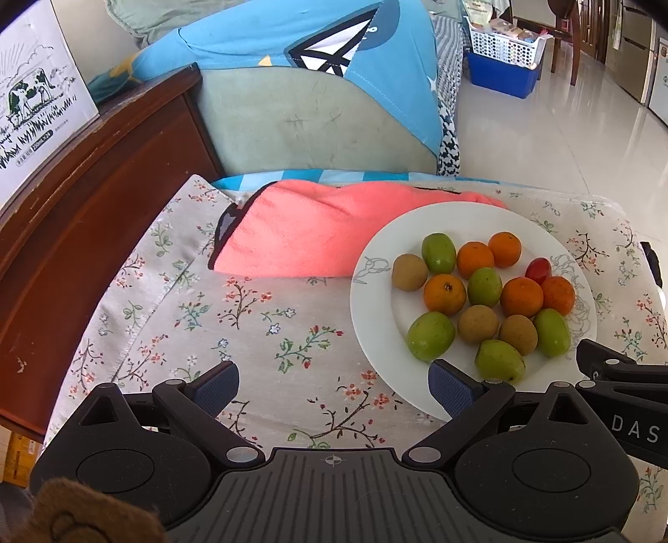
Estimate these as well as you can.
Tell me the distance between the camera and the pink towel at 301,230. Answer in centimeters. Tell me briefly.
Roughly 28.2 centimeters from the viewpoint.

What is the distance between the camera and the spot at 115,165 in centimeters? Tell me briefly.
25.8 centimeters or so.

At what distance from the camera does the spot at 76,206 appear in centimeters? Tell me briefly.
Maybe 22.3 centimeters.

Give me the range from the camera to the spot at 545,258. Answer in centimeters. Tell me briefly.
Its depth is about 21.8 centimeters.

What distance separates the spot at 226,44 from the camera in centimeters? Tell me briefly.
I'd estimate 27.4 centimeters.

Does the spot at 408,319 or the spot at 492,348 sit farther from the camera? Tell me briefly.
The spot at 408,319, it's more distant.

